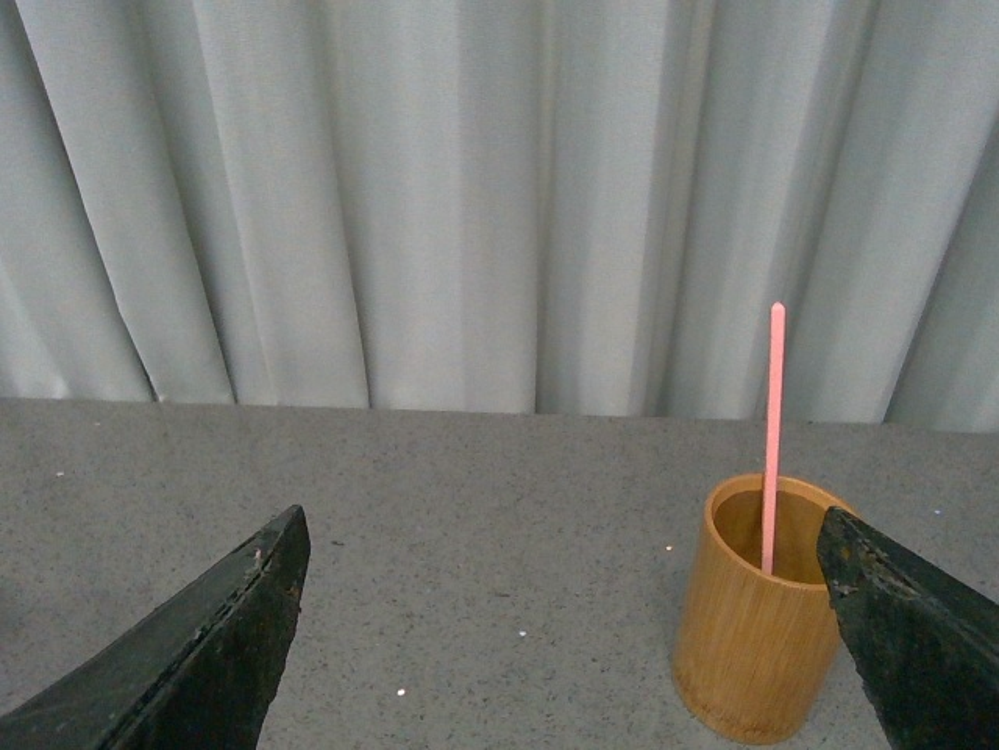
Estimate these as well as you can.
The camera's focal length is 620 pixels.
Query: Say how far the tool tip is from the cup.
Result: ~25.7 centimeters
